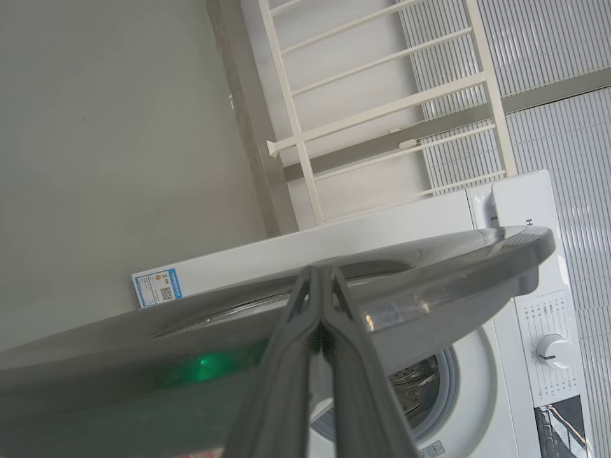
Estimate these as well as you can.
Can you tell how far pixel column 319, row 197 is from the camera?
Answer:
155.0 centimeters
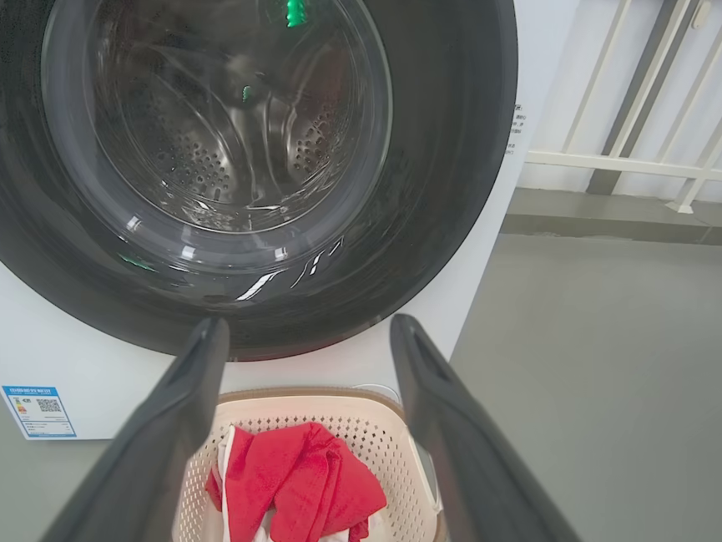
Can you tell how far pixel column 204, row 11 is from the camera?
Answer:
33.5 centimeters
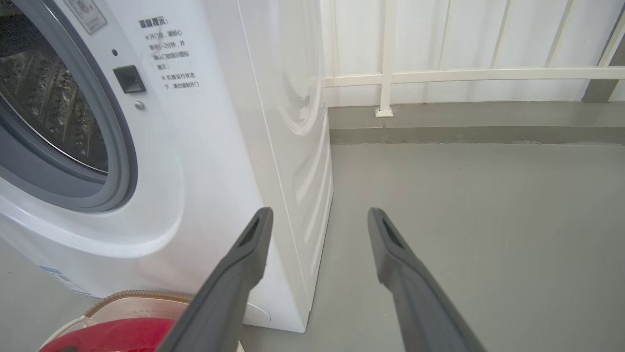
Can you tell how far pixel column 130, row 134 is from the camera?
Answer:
25.2 centimeters
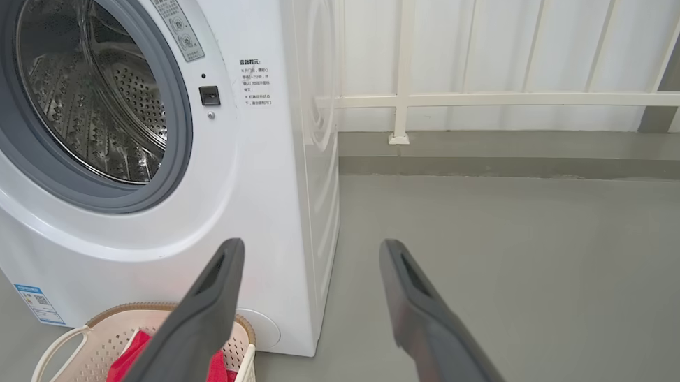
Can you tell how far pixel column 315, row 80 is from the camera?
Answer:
52.6 centimeters
